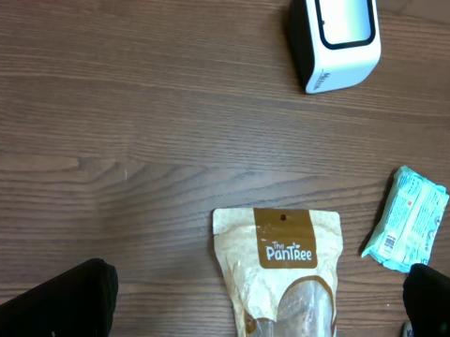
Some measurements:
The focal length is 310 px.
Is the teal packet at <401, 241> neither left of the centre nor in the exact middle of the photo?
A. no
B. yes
B.
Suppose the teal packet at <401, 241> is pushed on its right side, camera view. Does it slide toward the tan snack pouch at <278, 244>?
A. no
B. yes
B.
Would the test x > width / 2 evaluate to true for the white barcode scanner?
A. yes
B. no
A.
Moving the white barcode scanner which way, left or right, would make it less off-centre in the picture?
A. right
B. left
B.
